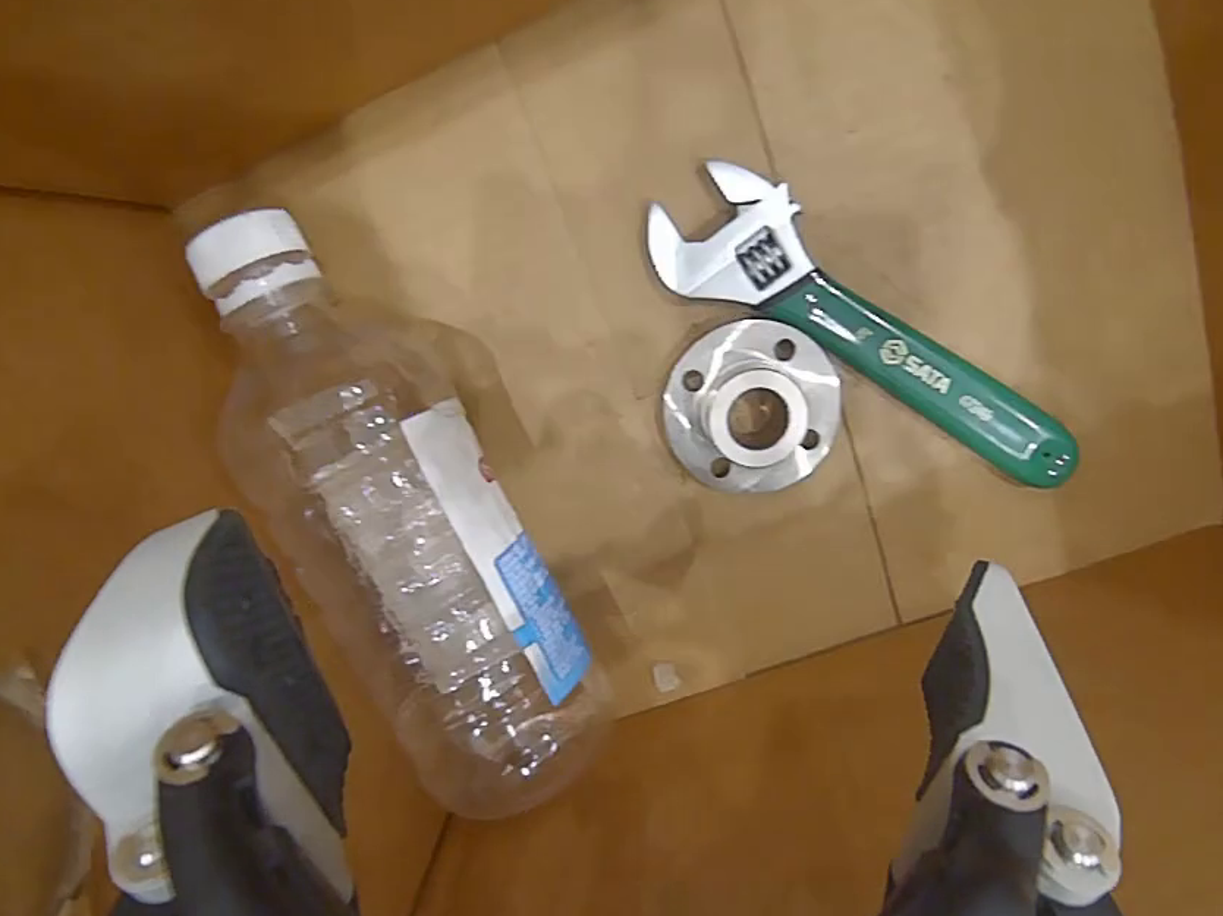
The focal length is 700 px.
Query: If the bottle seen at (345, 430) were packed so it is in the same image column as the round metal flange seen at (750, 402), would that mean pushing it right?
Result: yes
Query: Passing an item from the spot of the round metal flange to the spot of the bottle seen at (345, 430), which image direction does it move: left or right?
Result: left
